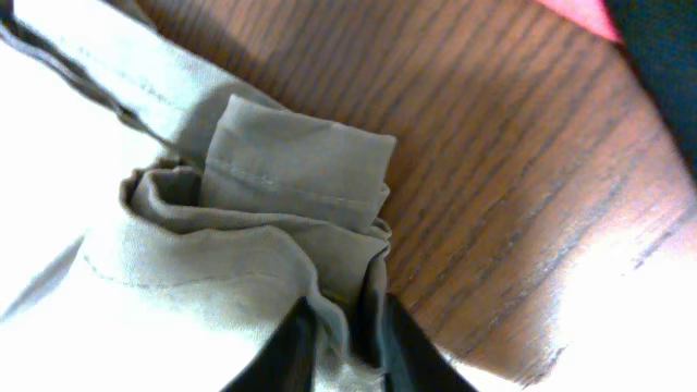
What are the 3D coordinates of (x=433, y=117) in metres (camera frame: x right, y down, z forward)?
(0.023, -0.020, 0.090)

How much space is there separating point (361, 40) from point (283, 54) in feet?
0.078

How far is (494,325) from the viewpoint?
9.2cm

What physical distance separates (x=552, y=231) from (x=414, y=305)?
0.041m

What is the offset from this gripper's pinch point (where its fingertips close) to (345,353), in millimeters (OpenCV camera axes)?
(0, 5, -8)

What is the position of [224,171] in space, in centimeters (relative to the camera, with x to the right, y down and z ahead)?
(-3.2, -0.6, 9.4)

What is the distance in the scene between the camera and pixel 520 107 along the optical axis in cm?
8.3

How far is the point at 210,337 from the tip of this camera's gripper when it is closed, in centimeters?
3.7

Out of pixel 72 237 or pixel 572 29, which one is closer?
pixel 572 29

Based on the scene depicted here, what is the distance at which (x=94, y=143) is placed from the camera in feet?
0.358

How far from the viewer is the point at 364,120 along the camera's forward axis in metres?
0.097

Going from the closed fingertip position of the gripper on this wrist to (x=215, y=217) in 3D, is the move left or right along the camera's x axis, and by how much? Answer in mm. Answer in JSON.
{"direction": "left", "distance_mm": 34}

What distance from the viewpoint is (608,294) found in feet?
0.268

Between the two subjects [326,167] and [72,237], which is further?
[72,237]

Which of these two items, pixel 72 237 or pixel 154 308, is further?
pixel 72 237

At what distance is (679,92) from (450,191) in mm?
48

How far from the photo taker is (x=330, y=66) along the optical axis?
98 millimetres

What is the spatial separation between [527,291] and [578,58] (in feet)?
0.183

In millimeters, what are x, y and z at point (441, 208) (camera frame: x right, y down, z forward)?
(25, 4, 93)

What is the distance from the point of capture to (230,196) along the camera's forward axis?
9.5 cm

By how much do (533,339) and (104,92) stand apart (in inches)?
5.53

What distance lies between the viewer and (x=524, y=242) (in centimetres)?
8.7

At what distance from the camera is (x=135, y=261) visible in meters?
0.090

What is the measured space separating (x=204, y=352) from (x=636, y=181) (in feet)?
0.381

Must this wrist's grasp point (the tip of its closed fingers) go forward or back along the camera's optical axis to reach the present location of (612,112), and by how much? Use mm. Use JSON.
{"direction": "back", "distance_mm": 18}
